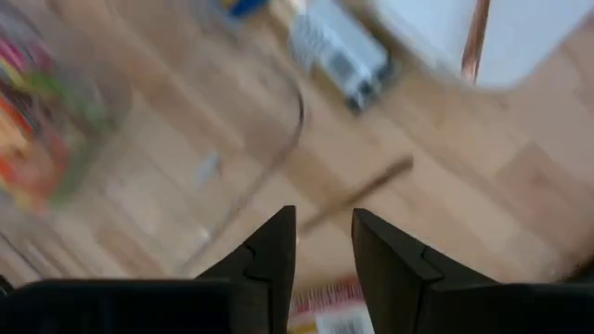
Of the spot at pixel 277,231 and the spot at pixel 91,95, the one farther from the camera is the spot at pixel 91,95.
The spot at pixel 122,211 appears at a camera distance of 347 millimetres.
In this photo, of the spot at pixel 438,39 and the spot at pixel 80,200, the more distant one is the spot at pixel 80,200.
